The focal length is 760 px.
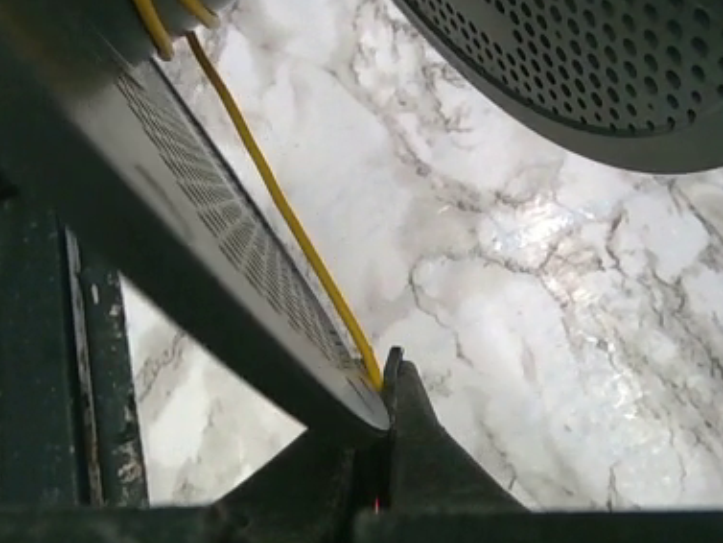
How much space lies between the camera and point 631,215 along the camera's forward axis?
12.89 inches

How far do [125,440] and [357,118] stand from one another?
202mm

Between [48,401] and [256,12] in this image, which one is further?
[256,12]

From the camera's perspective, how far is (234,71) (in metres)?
0.450

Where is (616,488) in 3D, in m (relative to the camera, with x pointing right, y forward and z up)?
(0.098, 0.282, -0.083)

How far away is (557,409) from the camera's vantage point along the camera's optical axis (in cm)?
30.3

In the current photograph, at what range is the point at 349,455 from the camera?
0.096 meters

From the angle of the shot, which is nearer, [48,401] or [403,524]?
[403,524]

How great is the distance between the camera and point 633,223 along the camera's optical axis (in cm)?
32.6

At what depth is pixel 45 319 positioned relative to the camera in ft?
1.372

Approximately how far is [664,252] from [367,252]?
137 millimetres

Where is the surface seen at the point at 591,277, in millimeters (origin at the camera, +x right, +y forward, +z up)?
(100, 322, -3)

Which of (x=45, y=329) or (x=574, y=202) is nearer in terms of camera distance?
(x=574, y=202)

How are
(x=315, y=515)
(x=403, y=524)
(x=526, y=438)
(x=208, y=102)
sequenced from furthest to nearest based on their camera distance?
(x=208, y=102) → (x=526, y=438) → (x=315, y=515) → (x=403, y=524)

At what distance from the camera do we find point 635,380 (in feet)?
0.974

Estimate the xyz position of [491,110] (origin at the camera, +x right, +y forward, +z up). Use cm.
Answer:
(6.6, 37.7, 8.1)

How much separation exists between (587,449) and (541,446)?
18mm

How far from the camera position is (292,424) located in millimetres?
340

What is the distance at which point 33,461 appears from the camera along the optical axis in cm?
38.0

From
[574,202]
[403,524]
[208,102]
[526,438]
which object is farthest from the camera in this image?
[208,102]

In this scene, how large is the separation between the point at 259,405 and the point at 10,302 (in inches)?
6.89

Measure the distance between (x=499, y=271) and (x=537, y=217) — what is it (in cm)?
3.1

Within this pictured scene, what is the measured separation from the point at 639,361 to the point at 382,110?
0.617 ft
